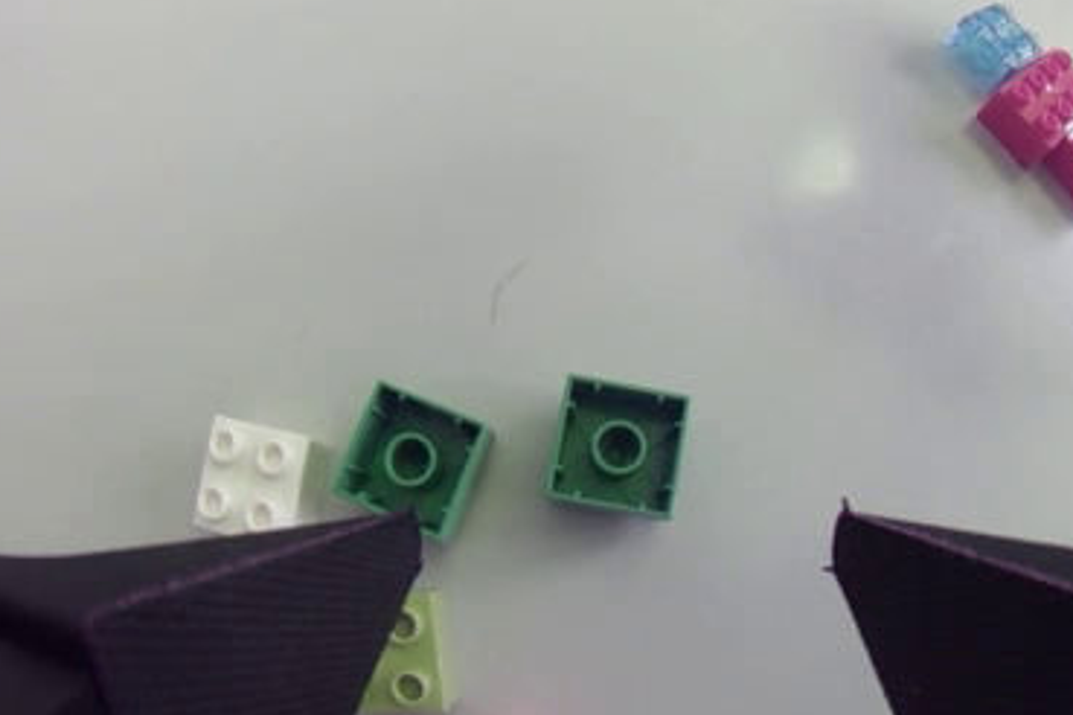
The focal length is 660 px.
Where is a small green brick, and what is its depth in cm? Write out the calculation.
Pixel: (623, 422)
Edge pixels: (555, 436), (678, 458)
Apparent size = sqrt((678 - 555)^2 + (458 - 436)^2) = 125 px
True size: about 3.2 cm
Distance = focal length * true size / apparent size = 660 * 3.2 / 125 = 16.9 cm
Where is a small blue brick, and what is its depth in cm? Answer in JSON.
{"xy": [990, 45], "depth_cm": 22.3}
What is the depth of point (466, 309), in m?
0.191
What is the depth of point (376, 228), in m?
0.196
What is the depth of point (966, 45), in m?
0.231
